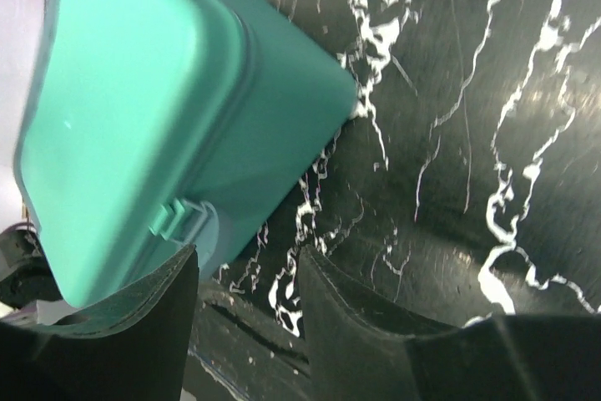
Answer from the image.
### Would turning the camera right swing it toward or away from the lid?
Away from

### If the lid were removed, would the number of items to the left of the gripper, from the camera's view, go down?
Yes

